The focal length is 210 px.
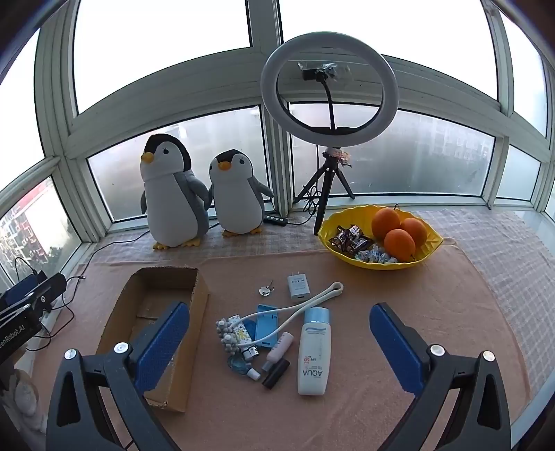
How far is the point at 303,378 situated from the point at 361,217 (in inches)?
16.00

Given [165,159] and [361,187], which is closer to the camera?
[165,159]

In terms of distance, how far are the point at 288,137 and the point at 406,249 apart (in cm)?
38.0

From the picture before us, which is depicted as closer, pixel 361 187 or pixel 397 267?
pixel 397 267

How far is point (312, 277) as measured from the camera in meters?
0.424

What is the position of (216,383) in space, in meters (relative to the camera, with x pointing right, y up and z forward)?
(-0.096, -0.217, 0.266)

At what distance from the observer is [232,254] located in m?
0.502

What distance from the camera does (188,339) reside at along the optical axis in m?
0.288

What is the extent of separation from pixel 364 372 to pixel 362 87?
0.565 metres

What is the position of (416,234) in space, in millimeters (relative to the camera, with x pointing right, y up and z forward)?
(309, 15, 409)

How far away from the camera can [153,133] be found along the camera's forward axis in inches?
18.75

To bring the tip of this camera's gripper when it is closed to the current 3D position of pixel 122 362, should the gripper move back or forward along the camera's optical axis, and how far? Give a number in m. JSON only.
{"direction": "back", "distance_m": 0.075}

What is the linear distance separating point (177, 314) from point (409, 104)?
0.646 meters

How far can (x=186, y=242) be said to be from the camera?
0.540 m

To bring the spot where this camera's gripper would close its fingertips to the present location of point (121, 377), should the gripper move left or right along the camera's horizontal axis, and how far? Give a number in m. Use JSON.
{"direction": "left", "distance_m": 0.055}

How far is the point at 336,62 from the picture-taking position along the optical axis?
326 mm

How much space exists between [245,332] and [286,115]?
0.410 meters

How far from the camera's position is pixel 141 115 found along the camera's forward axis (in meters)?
0.393

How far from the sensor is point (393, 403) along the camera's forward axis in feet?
0.683

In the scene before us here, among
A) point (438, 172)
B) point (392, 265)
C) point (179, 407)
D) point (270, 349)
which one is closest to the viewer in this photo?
point (179, 407)

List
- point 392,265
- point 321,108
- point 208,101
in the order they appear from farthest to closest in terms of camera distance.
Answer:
point 321,108, point 208,101, point 392,265

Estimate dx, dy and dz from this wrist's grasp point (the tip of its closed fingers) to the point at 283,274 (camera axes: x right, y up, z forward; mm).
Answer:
(8, -31, 308)

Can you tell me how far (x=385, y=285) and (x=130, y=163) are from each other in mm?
776

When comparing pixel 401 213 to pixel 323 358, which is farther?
pixel 401 213

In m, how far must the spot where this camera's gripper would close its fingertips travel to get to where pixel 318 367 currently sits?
0.198

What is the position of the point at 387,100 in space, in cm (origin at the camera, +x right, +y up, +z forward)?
(19.3, 25.1, 28.4)

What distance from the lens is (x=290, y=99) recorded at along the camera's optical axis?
0.420 meters
